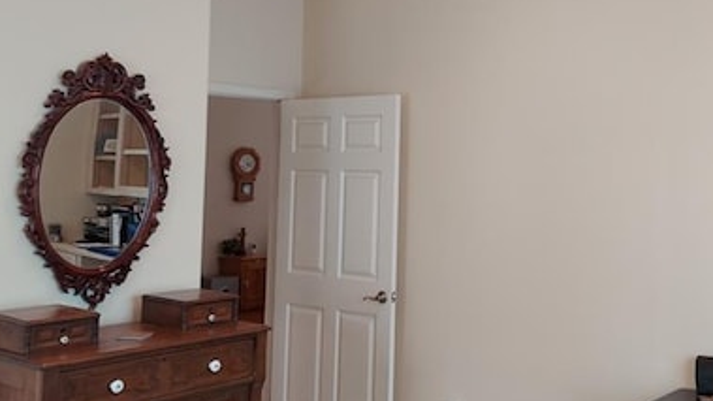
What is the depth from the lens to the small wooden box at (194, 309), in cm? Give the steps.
Edge pixels: (140, 312), (237, 306)
Actual span parallel to the image plane ~ 38.5 cm
Apparent span = sqrt((237 - 140)**2 + (312 - 306)**2) = 97 px
Focal length ~ 860 px
Depth = focal length * actual span / apparent span = 860 * 38.5 / 97 = 341.3 cm
